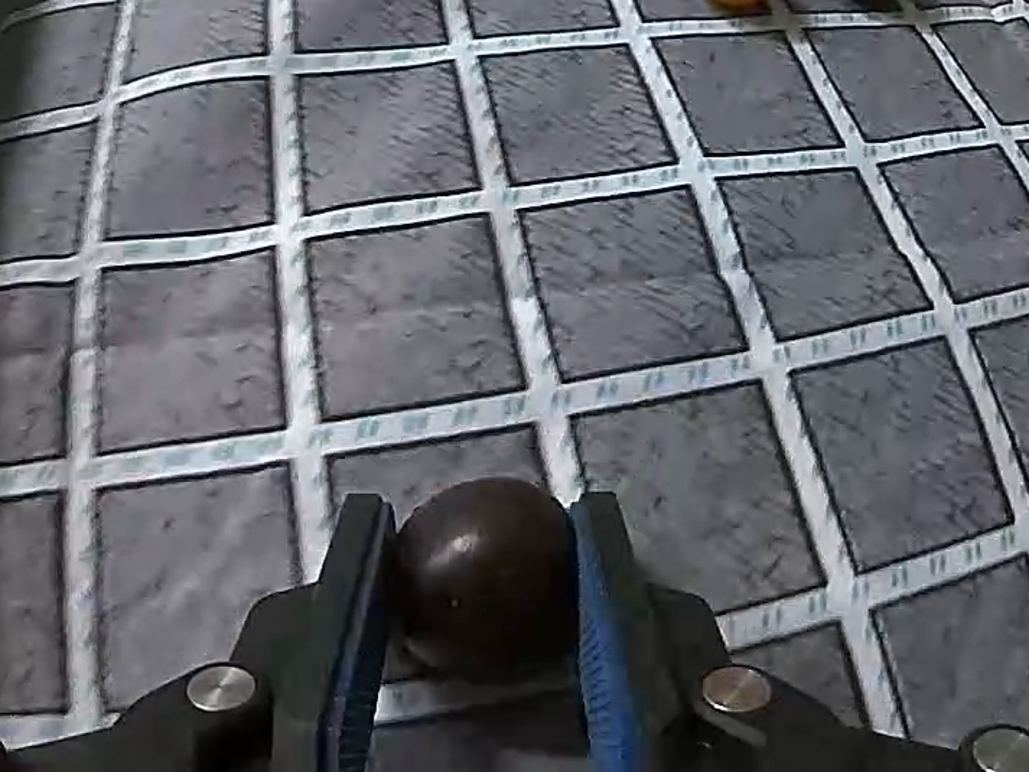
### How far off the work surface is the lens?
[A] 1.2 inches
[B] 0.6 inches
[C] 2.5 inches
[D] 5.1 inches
[D]

